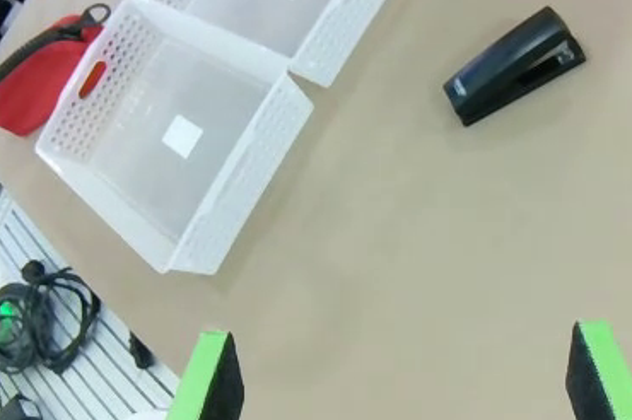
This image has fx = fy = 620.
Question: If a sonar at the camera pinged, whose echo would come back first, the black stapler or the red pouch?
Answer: the black stapler

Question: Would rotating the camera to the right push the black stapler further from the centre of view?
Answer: no

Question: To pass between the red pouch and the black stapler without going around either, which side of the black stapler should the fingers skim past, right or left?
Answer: left

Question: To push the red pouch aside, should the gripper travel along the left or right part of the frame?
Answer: left

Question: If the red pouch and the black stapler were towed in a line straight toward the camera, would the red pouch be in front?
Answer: no

